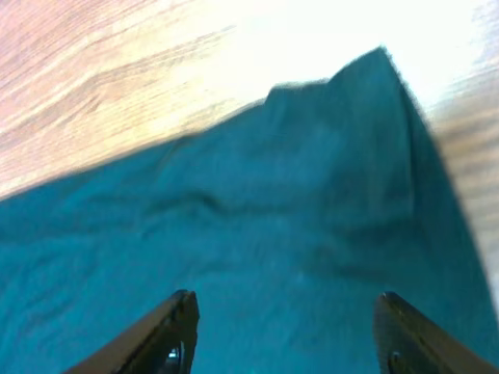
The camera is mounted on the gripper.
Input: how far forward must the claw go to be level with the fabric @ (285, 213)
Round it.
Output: 0.11 m more.
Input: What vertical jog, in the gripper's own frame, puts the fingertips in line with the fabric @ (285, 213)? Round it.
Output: Move the gripper 0.03 m down.
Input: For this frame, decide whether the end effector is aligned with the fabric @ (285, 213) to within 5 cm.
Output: Yep.
